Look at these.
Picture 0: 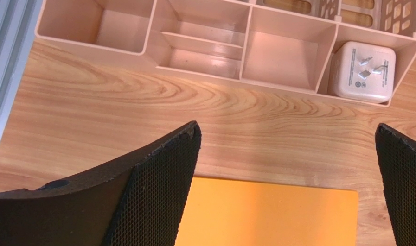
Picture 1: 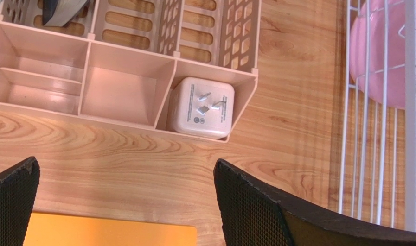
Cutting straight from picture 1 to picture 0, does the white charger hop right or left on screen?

right

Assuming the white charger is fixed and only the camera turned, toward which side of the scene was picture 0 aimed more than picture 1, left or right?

left

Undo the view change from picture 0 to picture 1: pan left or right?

left

